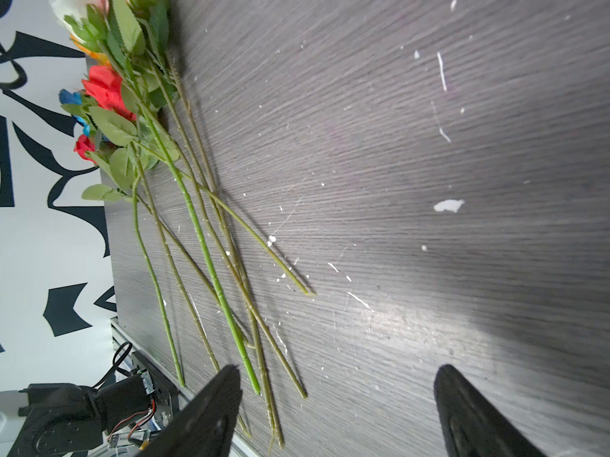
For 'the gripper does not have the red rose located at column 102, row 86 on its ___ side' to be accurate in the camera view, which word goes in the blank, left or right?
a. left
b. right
b
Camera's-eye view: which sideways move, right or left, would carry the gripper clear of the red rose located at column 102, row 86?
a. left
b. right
b
